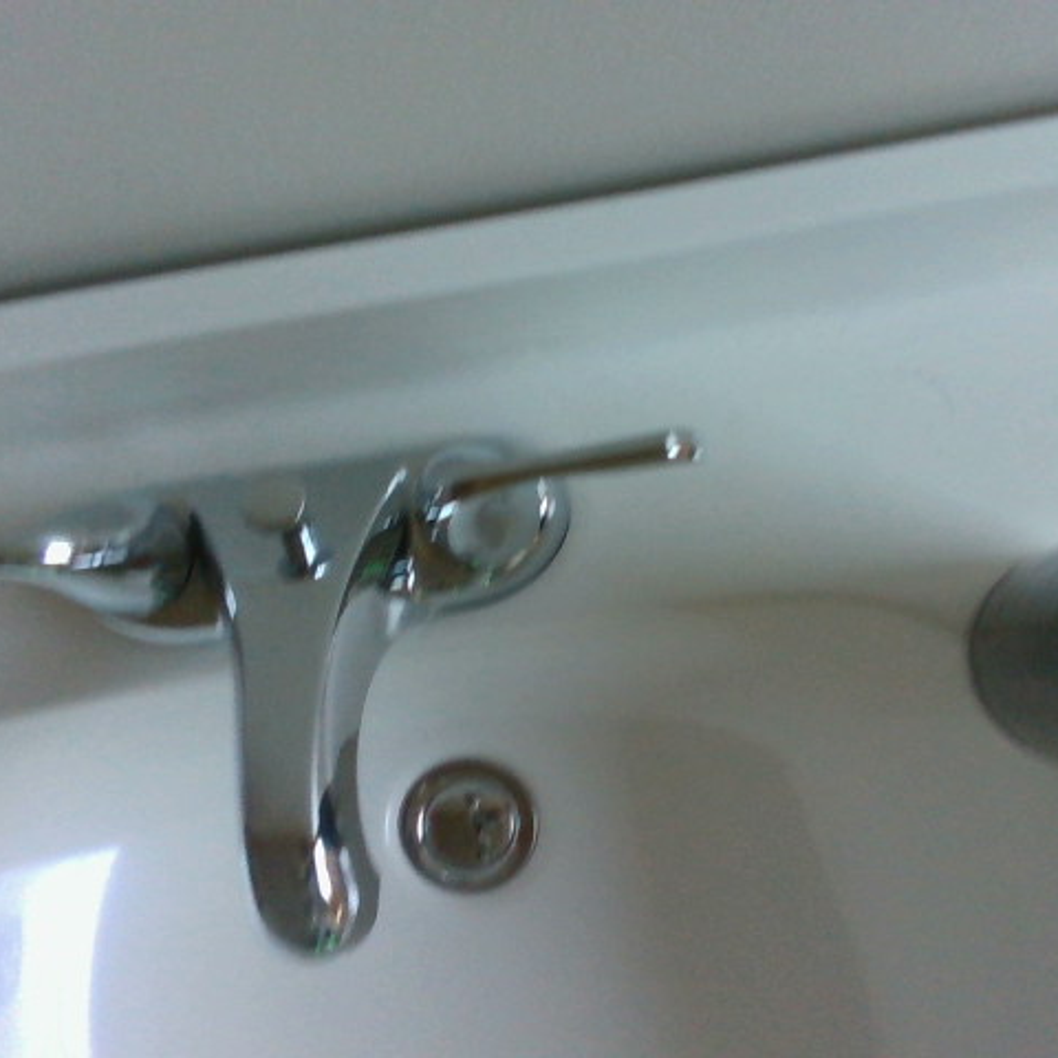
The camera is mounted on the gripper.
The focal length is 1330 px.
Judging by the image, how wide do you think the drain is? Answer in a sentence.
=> Measured across, the drain comes to 3.6 cm.
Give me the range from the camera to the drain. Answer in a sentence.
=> The distance from the camera to the drain is 37.5 cm.
